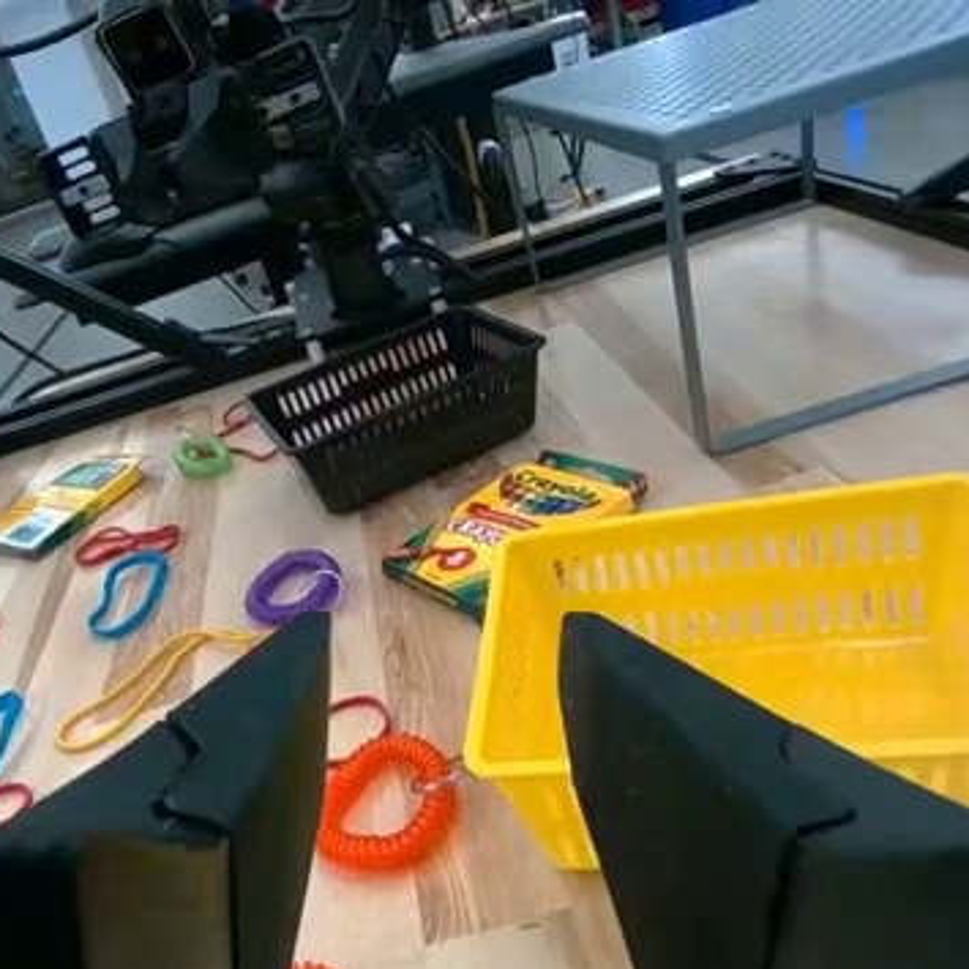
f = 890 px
Prompt: If someone looks at a mirrored copy of this photo, which side, left or right, should they search for the yellow bin seen at [866, 601]?
Response: left

Prompt: Tapping the yellow bin seen at [866, 601] on its left edge sends it which way, away from the centre or toward the centre of the image?
Response: away from the centre

